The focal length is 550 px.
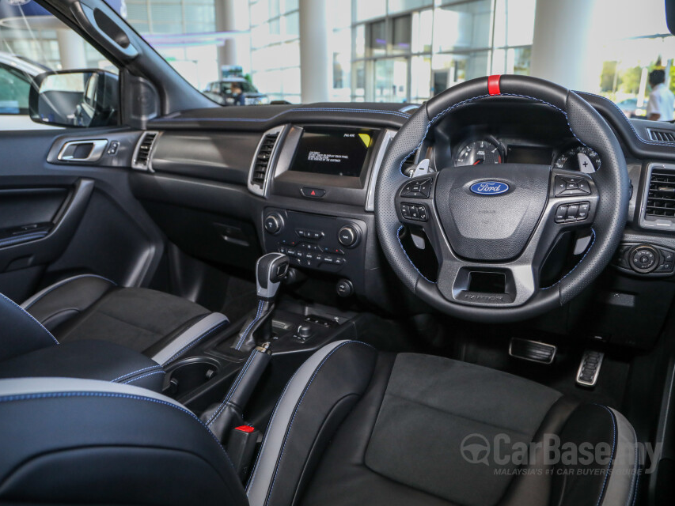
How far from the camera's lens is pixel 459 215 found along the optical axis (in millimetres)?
1257

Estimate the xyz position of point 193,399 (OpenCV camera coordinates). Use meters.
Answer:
(-0.41, 0.42, 1.58)

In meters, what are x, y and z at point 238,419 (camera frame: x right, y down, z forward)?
(-0.25, 0.42, 1.37)

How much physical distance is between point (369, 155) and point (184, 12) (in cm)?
1837

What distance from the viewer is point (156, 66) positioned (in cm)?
243

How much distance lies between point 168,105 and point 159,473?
229 centimetres

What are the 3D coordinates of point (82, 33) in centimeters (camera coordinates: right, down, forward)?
(-99, -85, 213)

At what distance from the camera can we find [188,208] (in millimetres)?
2357

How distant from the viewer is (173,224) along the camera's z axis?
99.1 inches

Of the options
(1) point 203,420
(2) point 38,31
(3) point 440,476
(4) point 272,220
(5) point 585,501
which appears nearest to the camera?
(5) point 585,501

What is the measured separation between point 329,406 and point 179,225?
1512 mm

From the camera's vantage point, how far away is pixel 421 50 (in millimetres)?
10876

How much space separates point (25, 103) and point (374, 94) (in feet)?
36.0

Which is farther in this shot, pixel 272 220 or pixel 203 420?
pixel 272 220

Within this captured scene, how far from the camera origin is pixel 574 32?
6408 mm

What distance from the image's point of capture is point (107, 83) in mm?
2527

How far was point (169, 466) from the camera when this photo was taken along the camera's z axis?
52 centimetres

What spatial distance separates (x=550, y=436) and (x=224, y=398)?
31.5 inches

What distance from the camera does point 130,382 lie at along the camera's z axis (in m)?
1.06

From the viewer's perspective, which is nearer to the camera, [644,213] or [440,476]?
[440,476]

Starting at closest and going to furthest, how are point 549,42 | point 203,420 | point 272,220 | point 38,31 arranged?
point 203,420 → point 272,220 → point 38,31 → point 549,42

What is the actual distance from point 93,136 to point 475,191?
1767 millimetres
